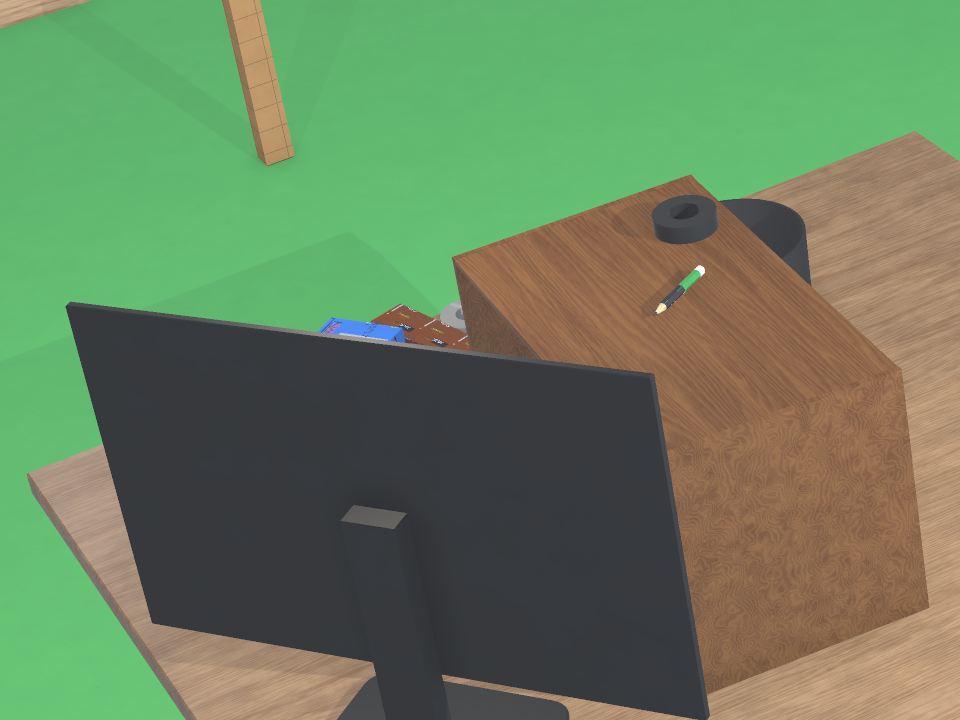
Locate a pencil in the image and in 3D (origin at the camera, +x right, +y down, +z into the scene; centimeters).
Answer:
(680,289), at (19.4, -6.8, 311.1)

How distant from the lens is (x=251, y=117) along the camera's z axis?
5.81 metres

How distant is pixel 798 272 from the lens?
3523 millimetres

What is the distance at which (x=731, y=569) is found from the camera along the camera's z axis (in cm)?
297.1

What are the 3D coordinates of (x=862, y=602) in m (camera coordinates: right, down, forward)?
(0.363, 0.230, 3.048)

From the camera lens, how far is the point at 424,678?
9.629 feet

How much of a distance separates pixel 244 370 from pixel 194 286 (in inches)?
104.96

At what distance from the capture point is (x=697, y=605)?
2975 millimetres

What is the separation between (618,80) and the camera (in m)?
5.90

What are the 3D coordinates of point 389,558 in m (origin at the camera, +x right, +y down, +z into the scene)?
(-0.081, 0.177, 2.870)

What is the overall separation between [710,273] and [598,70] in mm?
2839

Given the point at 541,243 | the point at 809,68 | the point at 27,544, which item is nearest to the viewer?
the point at 541,243

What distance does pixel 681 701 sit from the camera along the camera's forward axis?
2840mm

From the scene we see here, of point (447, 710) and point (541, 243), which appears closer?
point (447, 710)

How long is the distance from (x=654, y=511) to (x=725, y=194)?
2.79 m

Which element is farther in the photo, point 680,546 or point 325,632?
point 325,632

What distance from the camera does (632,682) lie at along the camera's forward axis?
285.5 cm

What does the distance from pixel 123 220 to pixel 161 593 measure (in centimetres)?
274.1
